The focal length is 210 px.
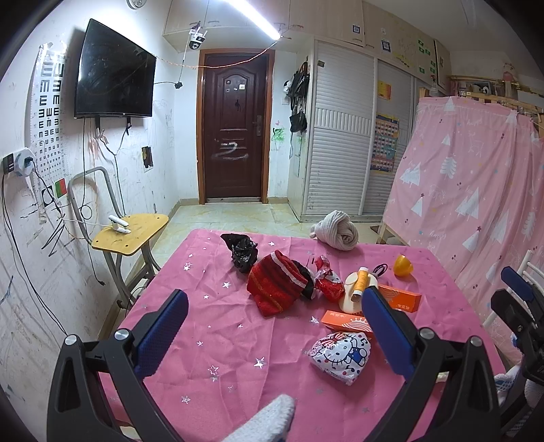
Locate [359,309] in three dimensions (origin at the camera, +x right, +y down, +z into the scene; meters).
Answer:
(0.114, 0.101, 0.244)

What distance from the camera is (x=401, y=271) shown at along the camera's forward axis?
330 millimetres

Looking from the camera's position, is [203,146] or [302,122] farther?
[203,146]

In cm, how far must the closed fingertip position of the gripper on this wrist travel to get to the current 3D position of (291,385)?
13.1

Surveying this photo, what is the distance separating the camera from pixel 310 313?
0.27 meters

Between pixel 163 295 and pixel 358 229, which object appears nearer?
pixel 163 295

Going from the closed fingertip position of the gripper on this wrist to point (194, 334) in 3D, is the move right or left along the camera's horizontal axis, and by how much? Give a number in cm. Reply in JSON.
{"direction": "left", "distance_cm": 9.6}

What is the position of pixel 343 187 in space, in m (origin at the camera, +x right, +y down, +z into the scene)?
(0.775, -0.489, 2.163)

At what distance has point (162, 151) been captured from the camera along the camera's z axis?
1.85 meters

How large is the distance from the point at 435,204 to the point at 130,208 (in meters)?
2.25

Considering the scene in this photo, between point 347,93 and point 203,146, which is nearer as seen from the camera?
point 347,93

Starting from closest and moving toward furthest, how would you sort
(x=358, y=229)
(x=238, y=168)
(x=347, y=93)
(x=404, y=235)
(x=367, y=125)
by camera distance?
(x=404, y=235), (x=347, y=93), (x=367, y=125), (x=358, y=229), (x=238, y=168)

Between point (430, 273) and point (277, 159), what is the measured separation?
7.909 feet

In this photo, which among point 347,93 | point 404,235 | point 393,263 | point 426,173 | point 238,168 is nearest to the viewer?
point 393,263

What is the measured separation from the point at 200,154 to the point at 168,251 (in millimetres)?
1298

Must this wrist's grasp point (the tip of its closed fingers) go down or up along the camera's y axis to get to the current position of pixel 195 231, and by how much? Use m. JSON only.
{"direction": "up", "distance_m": 0.036}

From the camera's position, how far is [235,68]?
1935 millimetres

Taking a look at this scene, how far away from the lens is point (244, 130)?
2348mm

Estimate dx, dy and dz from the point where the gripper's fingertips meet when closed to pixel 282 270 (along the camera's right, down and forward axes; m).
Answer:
(0.013, 0.016, 0.146)

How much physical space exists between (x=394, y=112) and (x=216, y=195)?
8.187 feet

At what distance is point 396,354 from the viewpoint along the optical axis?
2.53 inches

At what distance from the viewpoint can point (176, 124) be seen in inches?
82.04

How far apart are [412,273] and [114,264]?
1110 mm

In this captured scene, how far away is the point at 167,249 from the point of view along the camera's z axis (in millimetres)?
1676

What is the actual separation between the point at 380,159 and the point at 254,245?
7.667ft

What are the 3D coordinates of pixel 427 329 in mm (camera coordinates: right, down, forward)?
(64, 41, 62)

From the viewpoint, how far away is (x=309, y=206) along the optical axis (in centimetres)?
222.0
